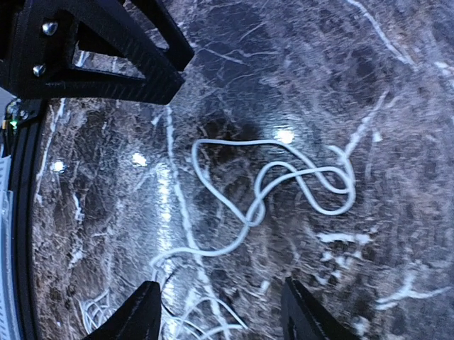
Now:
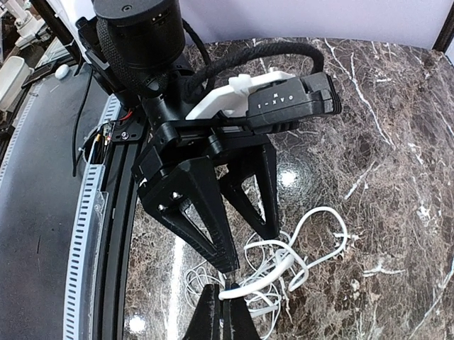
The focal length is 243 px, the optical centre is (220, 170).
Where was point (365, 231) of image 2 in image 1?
[382, 226]
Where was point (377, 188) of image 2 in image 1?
[398, 140]
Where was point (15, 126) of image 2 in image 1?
out of view
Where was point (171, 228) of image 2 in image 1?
moved
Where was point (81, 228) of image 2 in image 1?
out of view
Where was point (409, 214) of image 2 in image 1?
out of view
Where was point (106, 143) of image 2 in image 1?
[14, 130]
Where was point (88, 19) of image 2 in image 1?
out of view
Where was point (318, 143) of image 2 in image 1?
[278, 68]
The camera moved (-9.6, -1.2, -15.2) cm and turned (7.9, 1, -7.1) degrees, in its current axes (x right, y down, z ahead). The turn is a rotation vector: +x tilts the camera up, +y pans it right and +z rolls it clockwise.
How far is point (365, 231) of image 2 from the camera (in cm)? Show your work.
Match in image 1: (382, 226)
Lens distortion: too large to triangulate
Depth by eye ≈ 29.2 cm
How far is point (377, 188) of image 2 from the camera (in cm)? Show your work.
Match in image 1: (398, 140)
Lens distortion: too large to triangulate
Depth by eye ≈ 31.1 cm
